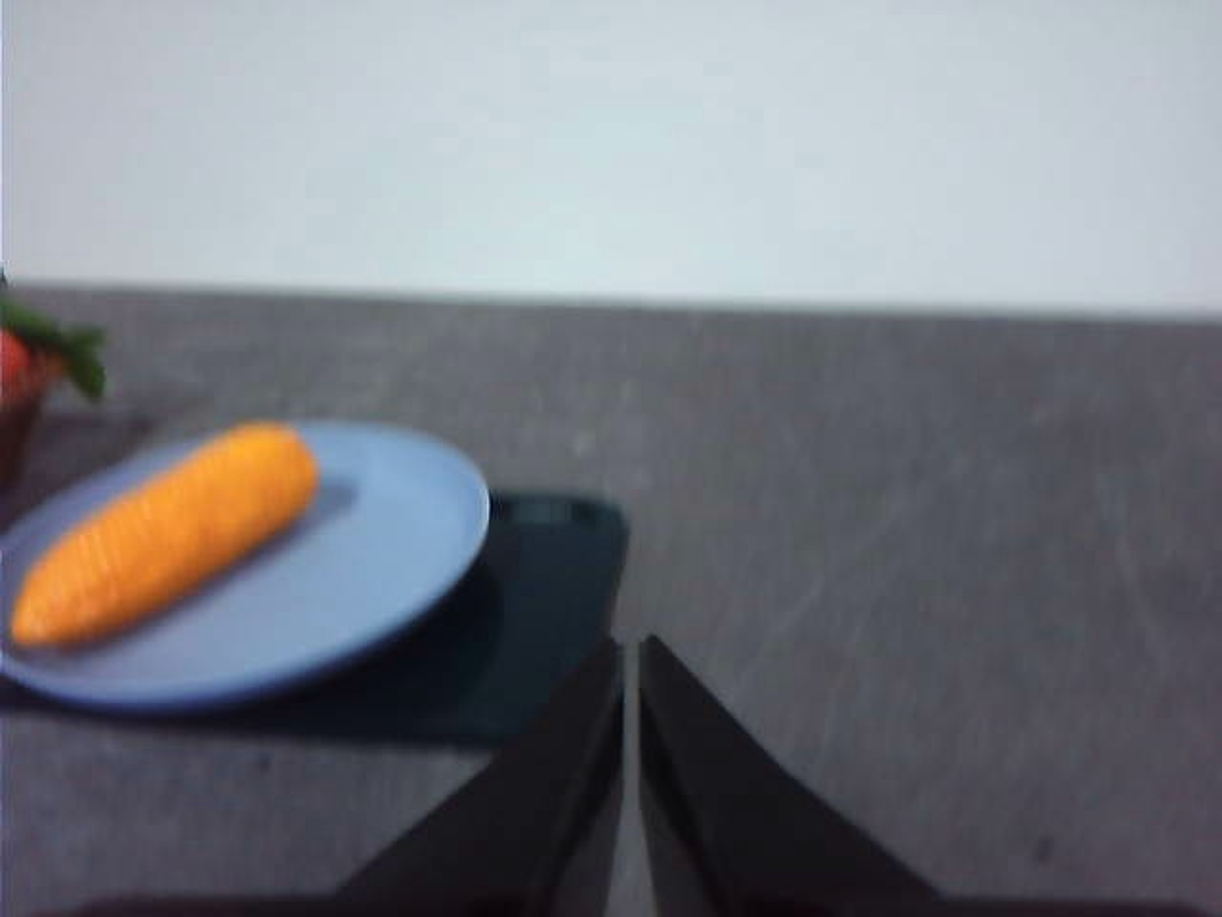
(1) Please work out how wide the corn is.
Solution: 4.6 centimetres
(2) Depth to the corn, please.
Solution: 33.8 centimetres
(3) Report the depth value at the plate.
Solution: 38.6 centimetres
